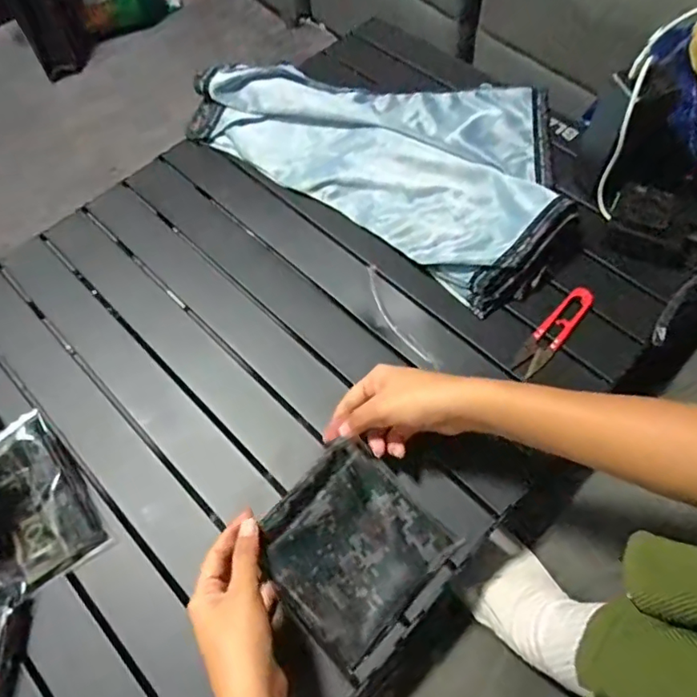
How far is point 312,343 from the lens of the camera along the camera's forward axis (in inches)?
21.55

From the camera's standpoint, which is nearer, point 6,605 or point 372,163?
point 6,605

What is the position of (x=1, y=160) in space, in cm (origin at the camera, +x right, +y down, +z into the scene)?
(-90.4, -48.9, 137.1)

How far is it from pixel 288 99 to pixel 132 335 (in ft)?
1.163

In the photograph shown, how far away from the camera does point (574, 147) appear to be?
26.06 inches

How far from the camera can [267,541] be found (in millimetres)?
412

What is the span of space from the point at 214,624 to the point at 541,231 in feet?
1.491

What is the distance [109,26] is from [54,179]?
537 mm

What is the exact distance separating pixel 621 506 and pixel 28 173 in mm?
1483

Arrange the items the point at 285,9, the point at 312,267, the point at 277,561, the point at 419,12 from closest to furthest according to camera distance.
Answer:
the point at 277,561 < the point at 312,267 < the point at 419,12 < the point at 285,9

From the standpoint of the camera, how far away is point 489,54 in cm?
107.7

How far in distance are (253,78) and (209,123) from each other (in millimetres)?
80

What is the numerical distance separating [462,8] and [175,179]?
774 mm

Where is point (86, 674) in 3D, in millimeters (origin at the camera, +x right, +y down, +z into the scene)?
(-207, 258, 416)

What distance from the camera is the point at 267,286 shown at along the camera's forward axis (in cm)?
57.9

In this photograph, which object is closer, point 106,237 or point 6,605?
point 6,605

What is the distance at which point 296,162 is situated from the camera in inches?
25.58

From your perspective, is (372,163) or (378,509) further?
(372,163)

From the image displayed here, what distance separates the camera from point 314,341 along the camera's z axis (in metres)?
0.548

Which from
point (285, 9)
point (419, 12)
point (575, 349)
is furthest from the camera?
point (285, 9)

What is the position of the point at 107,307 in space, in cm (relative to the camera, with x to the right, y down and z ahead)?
(-26.5, -4.5, 57.9)

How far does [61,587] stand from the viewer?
44.2 centimetres

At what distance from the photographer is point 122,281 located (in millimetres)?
593
